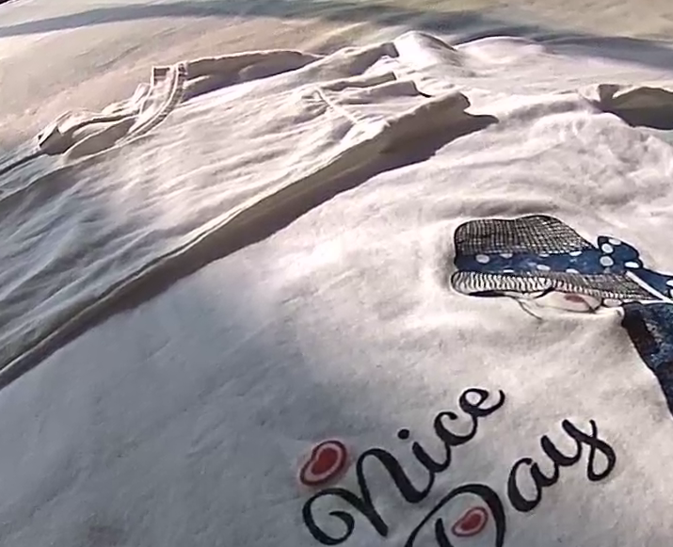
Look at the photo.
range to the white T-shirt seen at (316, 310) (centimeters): 22
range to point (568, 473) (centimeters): 16
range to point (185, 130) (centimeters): 36
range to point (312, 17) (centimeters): 56
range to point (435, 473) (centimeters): 17
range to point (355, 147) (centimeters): 30
